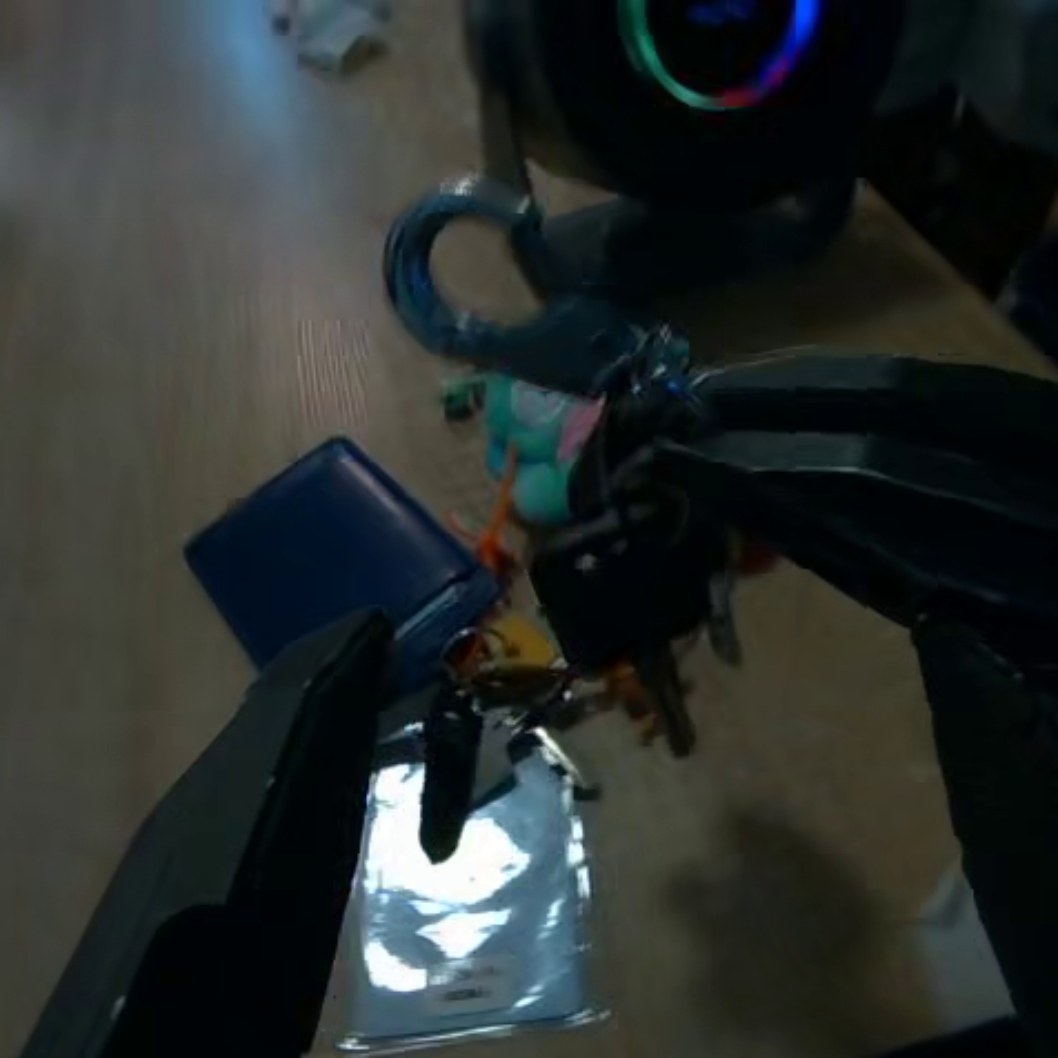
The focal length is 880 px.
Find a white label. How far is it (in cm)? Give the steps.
Location: (465, 987)
Edges: (427, 986), (512, 986)
Apparent size = 512 − 427 = 85 px
Real size ≈ 2.0 cm
Depth = focal length × real size / apparent size = 880 × 2.0 / 85 = 20.7 cm
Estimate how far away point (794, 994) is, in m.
0.203
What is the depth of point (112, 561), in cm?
29.4
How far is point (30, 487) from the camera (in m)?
0.319
